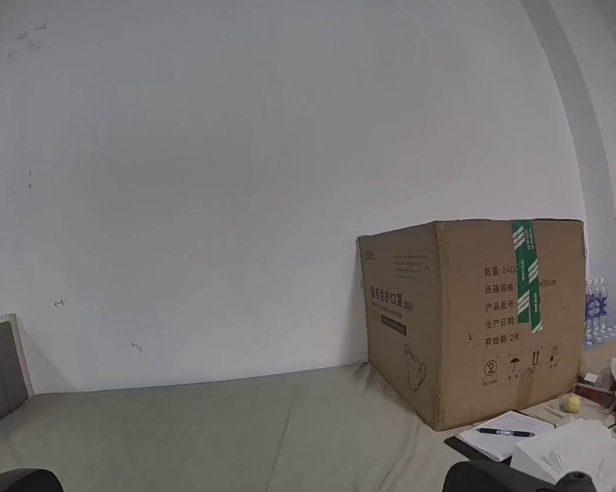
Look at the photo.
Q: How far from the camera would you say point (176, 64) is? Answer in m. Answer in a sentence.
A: The camera is separated from point (176, 64) by 1.25 metres.
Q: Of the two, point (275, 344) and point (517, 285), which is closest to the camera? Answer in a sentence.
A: Weighing point (275, 344) against point (517, 285) for camera distance, the nearer is point (517, 285).
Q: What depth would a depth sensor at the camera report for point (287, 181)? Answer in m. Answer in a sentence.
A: Point (287, 181) is at a depth of 1.28 metres.
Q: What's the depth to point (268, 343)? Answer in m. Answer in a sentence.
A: The camera is separated from point (268, 343) by 1.24 metres.
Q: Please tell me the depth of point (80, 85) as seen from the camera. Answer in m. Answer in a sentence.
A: The depth of point (80, 85) is 1.17 metres.
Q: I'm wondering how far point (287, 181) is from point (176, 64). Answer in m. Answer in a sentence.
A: Measured in 3D, the distance from point (176, 64) to point (287, 181) is 0.71 metres.
